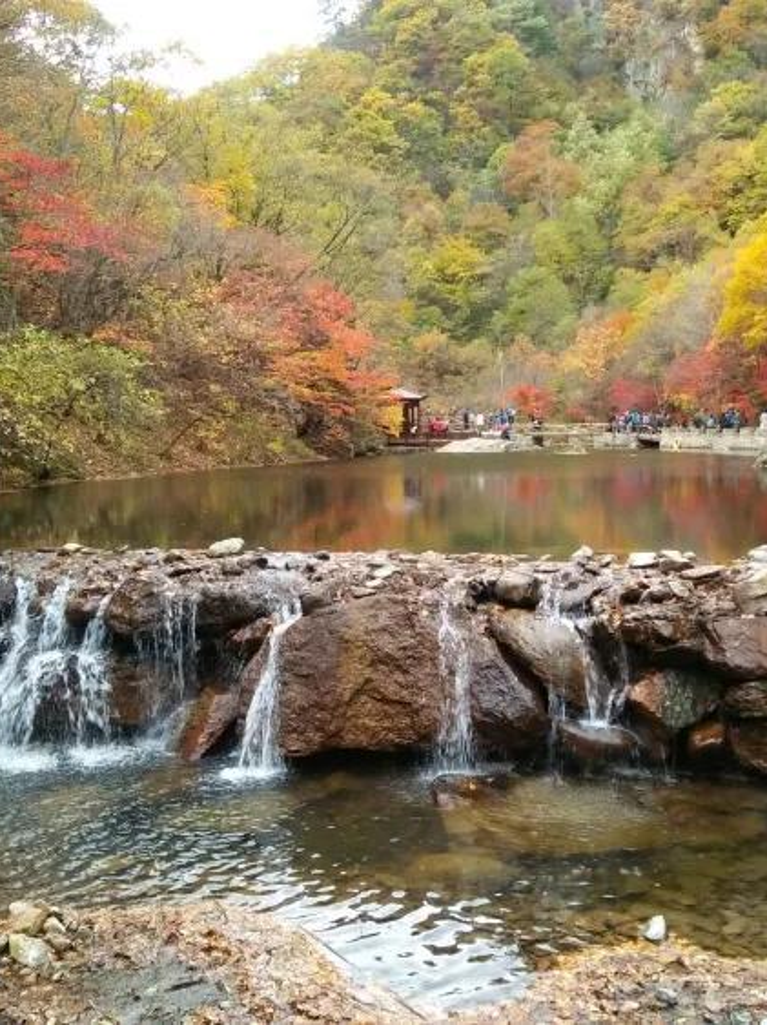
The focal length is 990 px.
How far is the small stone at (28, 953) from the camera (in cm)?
436.3
